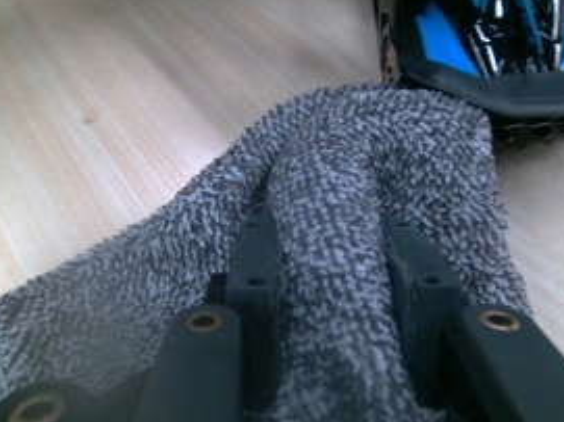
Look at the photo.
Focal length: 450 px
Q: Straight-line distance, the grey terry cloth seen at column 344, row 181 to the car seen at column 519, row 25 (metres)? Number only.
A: 0.074
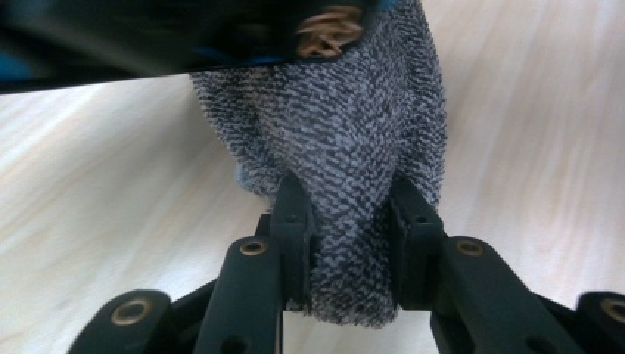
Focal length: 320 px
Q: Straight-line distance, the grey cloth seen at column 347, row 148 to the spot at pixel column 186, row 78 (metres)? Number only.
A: 0.114
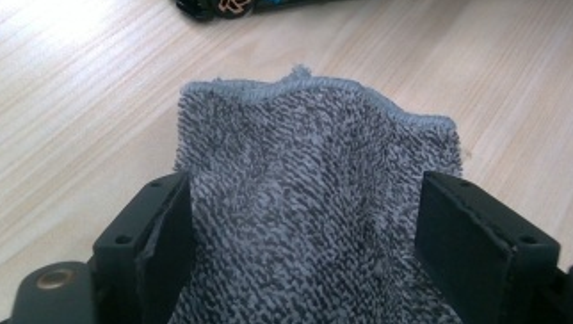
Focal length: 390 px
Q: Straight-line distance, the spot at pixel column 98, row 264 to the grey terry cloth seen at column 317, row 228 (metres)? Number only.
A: 0.051
